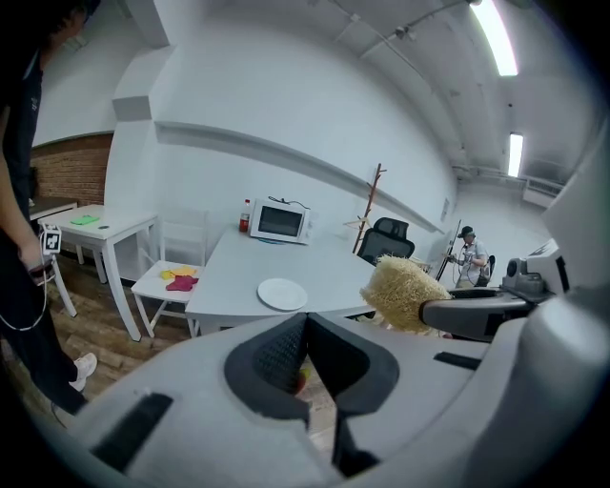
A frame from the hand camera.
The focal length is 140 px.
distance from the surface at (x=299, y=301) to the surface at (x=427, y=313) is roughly 35.1cm
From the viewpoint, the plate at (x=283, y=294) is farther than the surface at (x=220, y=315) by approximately 13.5cm.
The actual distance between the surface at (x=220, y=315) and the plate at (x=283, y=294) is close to 18.8cm.
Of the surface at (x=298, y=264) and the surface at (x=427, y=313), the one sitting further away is the surface at (x=298, y=264).
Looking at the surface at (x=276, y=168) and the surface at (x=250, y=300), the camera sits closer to the surface at (x=250, y=300).
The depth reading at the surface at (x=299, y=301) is 40.9cm.
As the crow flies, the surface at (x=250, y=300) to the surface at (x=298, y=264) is 34.7cm.
